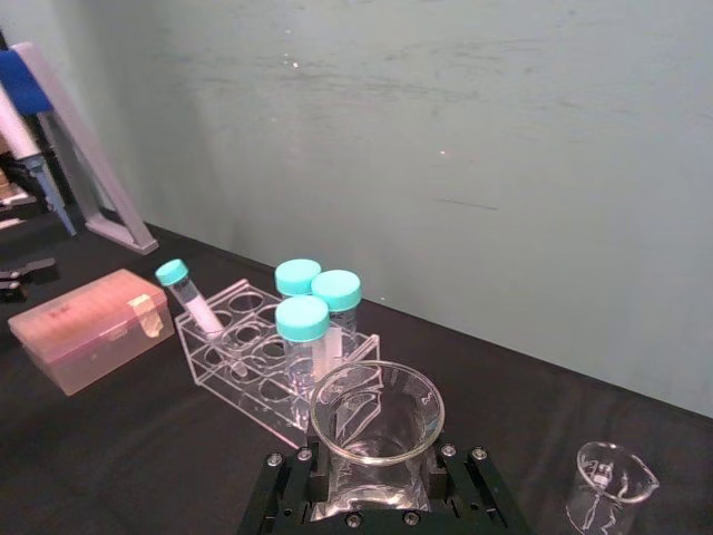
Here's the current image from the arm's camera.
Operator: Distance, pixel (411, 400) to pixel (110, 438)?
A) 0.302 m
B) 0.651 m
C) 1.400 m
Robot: A)
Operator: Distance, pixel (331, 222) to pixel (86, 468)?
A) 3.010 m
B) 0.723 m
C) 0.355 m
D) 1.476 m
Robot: B)
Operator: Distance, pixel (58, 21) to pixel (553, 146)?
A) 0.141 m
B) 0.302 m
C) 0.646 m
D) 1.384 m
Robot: D)
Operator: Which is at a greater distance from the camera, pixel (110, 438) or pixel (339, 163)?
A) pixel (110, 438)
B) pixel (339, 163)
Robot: B)
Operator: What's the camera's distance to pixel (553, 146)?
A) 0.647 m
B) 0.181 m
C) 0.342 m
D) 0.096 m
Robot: A)
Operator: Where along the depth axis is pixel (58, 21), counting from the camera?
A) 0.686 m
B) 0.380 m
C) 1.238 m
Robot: C)
